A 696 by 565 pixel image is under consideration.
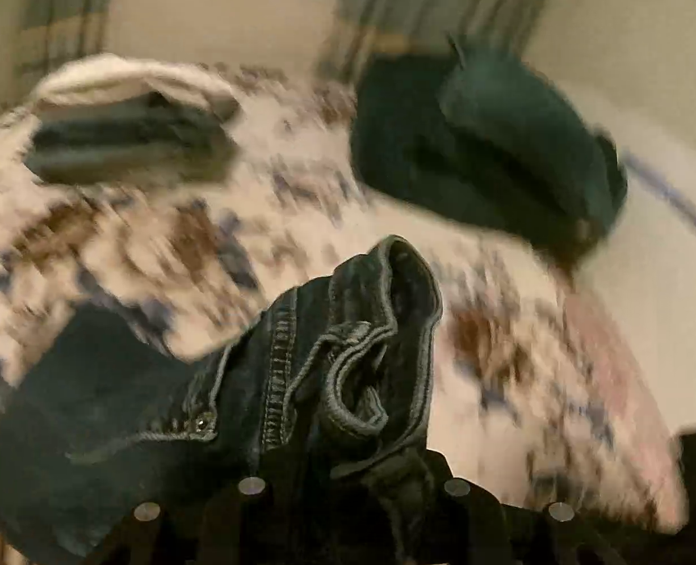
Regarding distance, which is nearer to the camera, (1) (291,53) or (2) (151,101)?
(2) (151,101)

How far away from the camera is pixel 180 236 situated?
39.3cm

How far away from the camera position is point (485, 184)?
577 mm

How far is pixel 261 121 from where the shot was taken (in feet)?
2.492

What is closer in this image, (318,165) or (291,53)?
(318,165)

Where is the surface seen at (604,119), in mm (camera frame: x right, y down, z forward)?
(789, -545, 779)

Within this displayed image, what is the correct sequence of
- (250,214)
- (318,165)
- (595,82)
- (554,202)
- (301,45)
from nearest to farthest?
(250,214) < (554,202) < (318,165) < (595,82) < (301,45)

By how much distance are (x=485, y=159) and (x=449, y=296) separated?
26.2cm

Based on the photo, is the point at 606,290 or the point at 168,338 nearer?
the point at 168,338

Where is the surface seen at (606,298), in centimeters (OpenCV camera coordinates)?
(62.7, 1.7, 67.3)

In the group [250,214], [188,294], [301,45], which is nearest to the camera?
[188,294]

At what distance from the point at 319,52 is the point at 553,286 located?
58.49 inches

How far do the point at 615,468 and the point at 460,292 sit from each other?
34.1cm

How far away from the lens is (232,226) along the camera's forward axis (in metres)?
0.435

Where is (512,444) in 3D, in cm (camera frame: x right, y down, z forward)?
(17.2, 16.3, 30.0)

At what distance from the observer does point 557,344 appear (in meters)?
0.469

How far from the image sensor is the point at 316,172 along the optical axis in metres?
0.618

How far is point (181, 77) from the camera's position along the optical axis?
1.189 ft

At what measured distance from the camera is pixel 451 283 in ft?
1.586

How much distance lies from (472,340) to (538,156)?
32.5 cm

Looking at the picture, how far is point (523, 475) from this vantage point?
27.2 cm

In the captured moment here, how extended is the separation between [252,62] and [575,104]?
4.706 feet

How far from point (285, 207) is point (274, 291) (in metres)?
0.180
